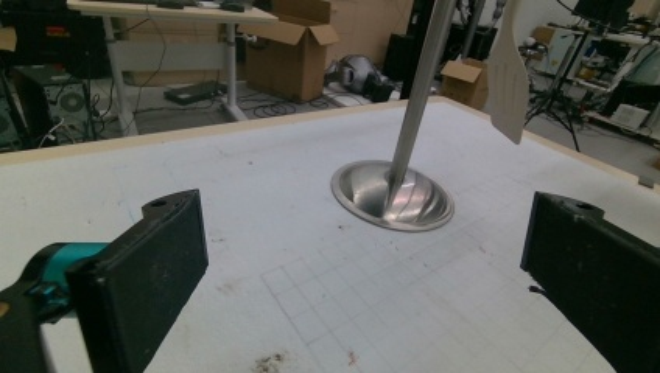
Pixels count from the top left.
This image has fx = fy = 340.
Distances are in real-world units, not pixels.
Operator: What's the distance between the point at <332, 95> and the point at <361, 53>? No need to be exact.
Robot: Best guess: 0.8 m.
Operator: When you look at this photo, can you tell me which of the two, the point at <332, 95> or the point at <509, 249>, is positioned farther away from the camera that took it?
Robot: I think the point at <332, 95>.
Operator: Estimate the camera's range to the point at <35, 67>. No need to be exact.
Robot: Around 1.4 m.
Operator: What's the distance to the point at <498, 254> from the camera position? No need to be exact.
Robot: I'd estimate 0.3 m.
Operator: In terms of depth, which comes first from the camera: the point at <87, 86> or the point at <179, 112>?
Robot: Looks like the point at <87, 86>.
